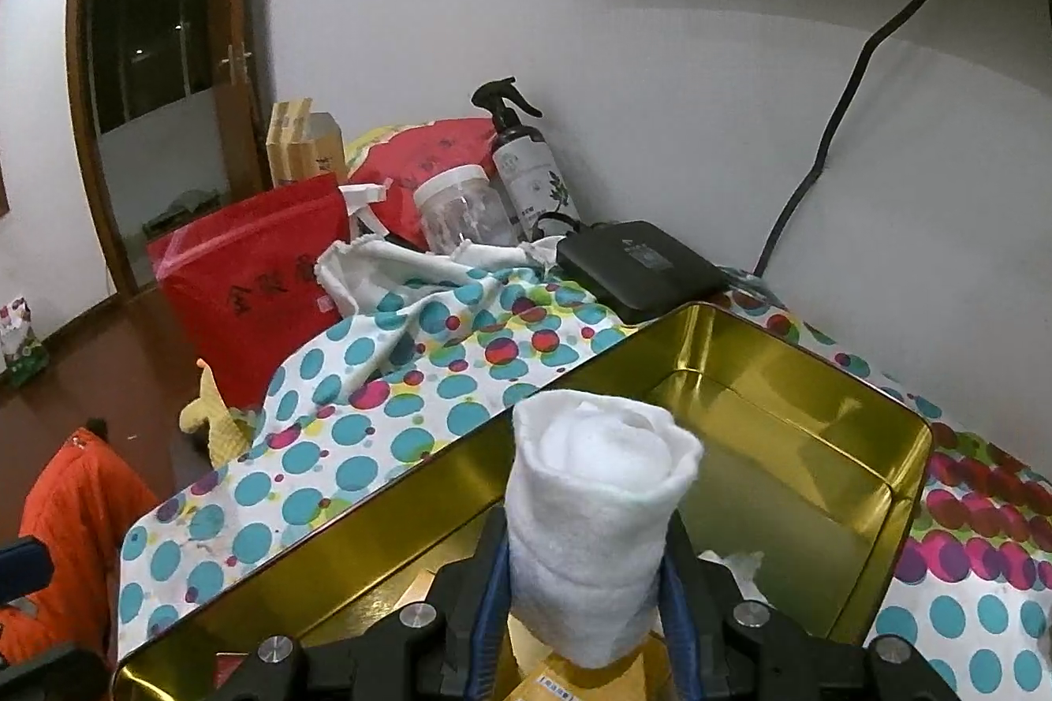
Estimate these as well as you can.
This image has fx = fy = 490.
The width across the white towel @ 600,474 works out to 0.033 meters.
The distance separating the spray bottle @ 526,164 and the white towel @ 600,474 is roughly 0.401 meters.
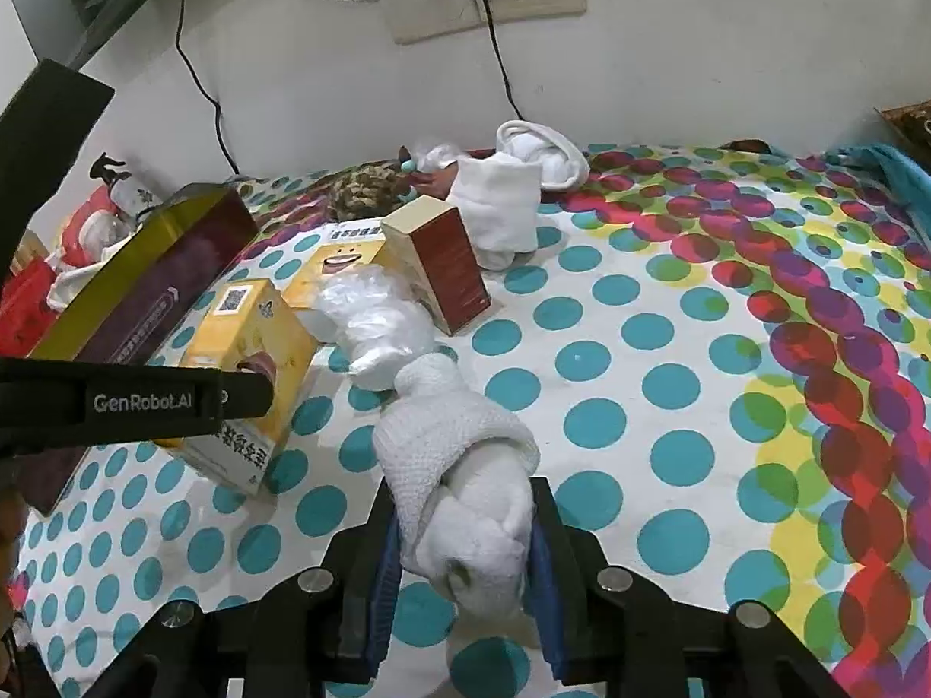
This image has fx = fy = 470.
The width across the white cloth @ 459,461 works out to 0.034 meters.
